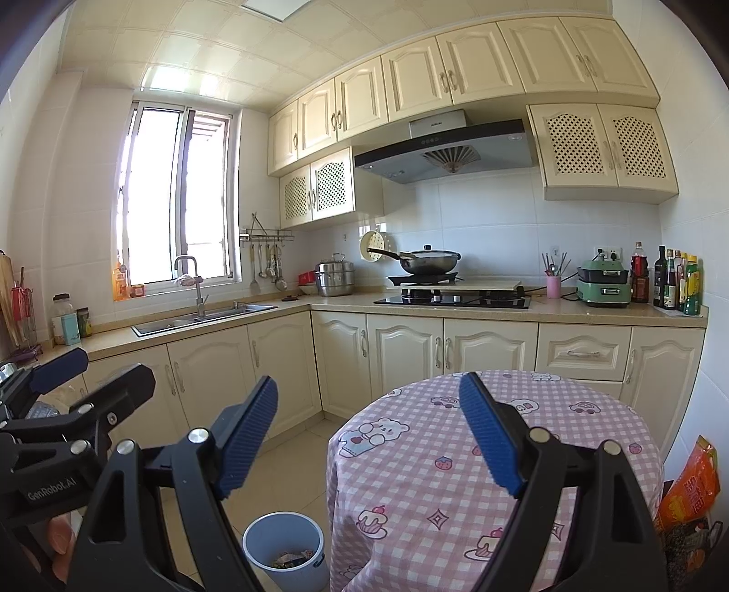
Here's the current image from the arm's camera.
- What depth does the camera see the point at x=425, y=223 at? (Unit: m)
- 1.74m
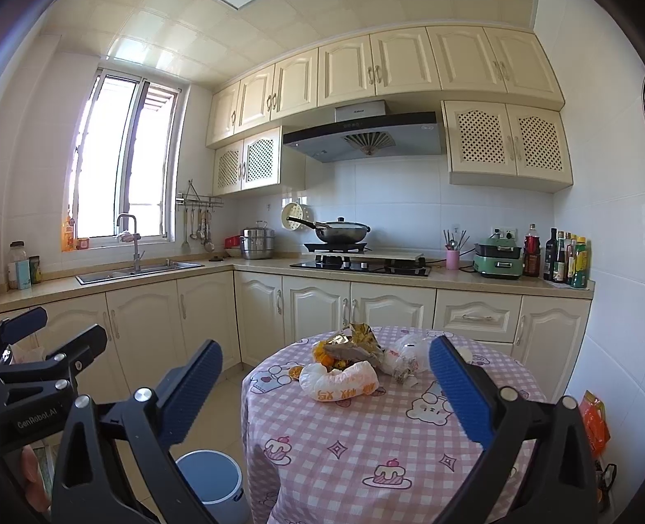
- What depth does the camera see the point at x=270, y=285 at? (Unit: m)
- 1.45m
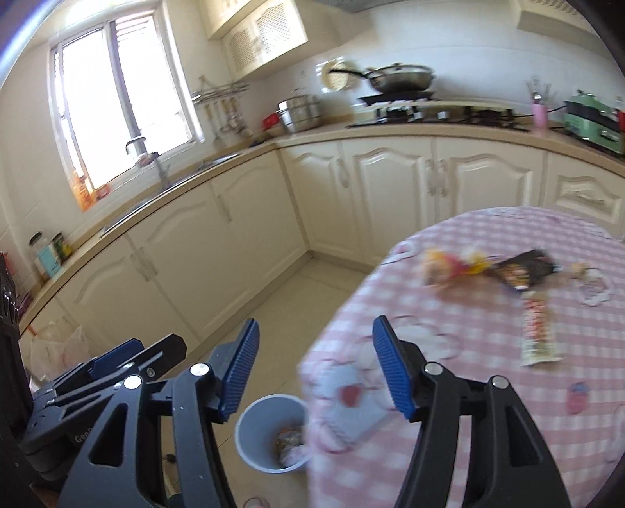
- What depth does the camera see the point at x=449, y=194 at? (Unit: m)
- 0.76m
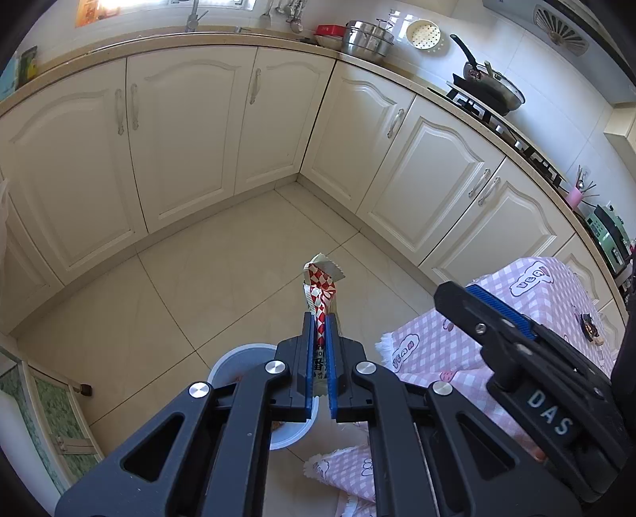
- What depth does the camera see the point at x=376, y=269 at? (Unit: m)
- 1.15m
